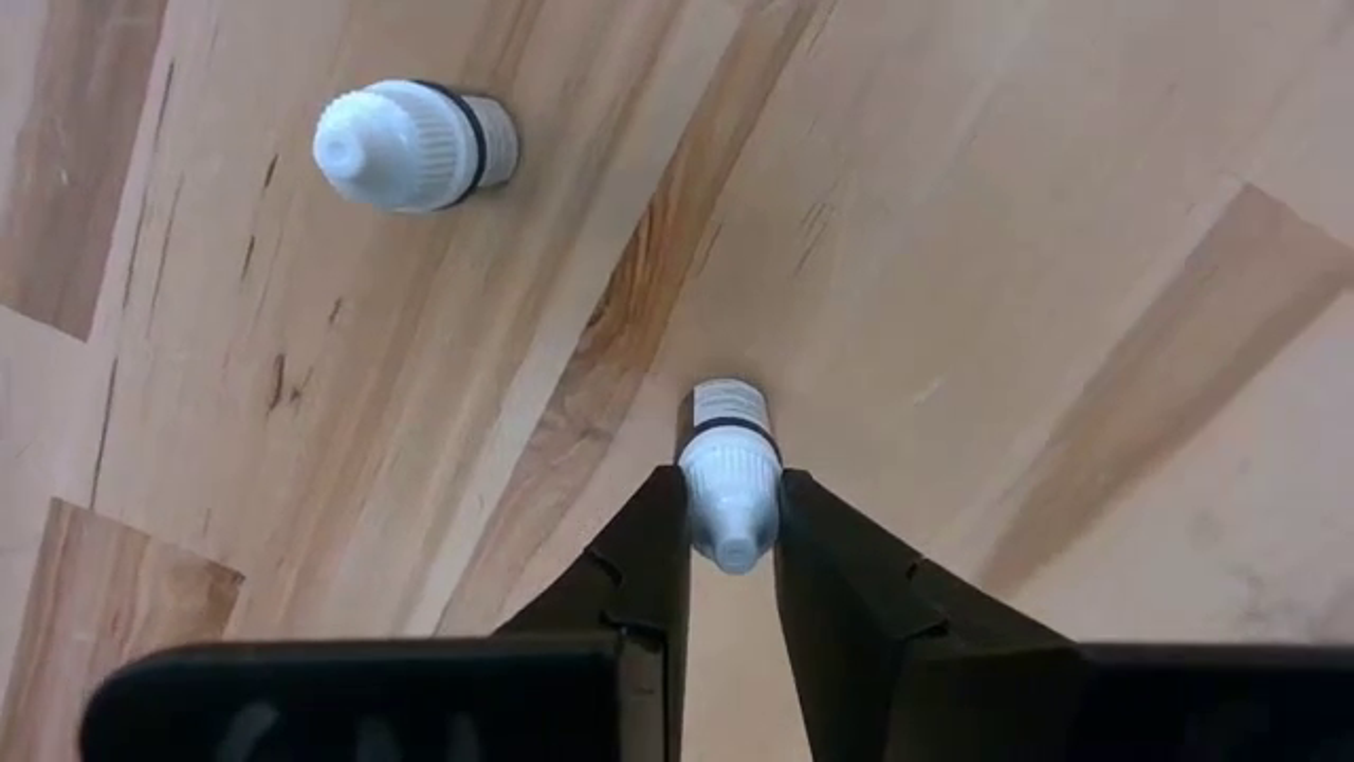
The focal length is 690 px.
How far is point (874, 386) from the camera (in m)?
0.140
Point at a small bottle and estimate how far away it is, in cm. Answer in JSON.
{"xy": [415, 144], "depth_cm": 8.5}
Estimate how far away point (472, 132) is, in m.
0.101
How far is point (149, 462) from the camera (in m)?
0.146
